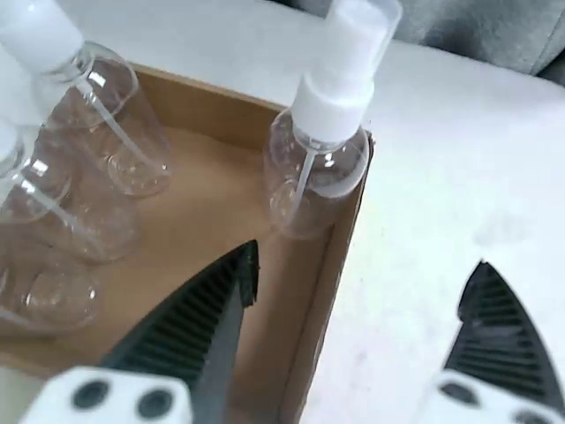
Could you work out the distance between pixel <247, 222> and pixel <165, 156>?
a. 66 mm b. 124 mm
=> a. 66 mm
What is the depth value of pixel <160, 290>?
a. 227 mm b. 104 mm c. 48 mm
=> a. 227 mm
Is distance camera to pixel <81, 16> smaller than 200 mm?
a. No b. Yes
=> a. No
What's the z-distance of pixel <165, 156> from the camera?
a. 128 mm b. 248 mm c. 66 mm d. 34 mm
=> b. 248 mm
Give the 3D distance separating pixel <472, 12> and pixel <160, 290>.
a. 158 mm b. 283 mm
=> b. 283 mm
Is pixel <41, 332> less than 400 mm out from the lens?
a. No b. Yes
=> b. Yes
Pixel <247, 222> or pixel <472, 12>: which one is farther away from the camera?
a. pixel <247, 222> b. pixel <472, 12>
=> b. pixel <472, 12>
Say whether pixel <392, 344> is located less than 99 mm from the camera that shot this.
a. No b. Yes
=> a. No
